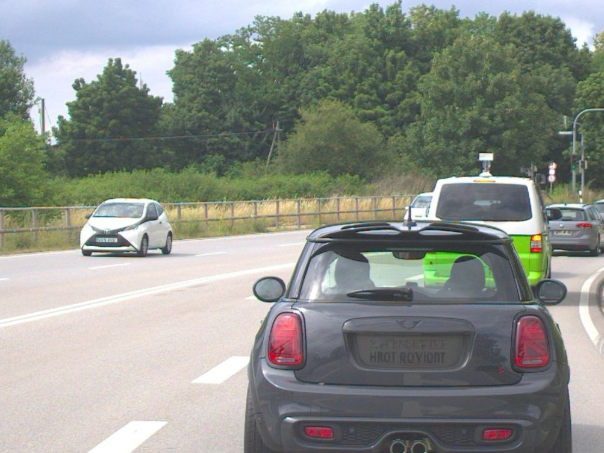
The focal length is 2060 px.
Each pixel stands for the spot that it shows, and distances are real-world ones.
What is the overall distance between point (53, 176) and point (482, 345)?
5816cm

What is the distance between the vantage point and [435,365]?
10247mm

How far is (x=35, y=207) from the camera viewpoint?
67304mm

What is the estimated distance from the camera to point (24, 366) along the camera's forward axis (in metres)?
18.6

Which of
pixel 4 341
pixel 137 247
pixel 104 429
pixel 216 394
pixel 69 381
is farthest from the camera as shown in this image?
pixel 137 247

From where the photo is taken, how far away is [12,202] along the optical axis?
219 feet

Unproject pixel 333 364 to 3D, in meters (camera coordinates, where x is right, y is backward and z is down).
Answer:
(0.16, -10.24, 0.68)

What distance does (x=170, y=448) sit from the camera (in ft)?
42.1

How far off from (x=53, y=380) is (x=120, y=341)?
204 inches

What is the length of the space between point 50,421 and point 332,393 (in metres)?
4.56

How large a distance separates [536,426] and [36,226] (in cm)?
4654

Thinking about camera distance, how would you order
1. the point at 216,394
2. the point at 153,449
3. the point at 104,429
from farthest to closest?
1. the point at 216,394
2. the point at 104,429
3. the point at 153,449

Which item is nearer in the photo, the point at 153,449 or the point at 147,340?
the point at 153,449

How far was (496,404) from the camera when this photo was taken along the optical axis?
1014cm

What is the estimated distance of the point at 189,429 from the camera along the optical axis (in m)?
13.9

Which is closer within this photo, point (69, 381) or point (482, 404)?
point (482, 404)

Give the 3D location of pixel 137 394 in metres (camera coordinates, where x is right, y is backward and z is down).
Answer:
(-1.30, -16.30, 1.31)

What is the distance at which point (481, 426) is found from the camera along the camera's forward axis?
33.0 feet

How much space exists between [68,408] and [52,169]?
175 ft

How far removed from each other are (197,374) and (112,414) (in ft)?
12.1

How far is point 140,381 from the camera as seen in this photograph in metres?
17.5

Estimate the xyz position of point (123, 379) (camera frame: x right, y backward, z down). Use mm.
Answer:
(-1512, -17479, 1287)
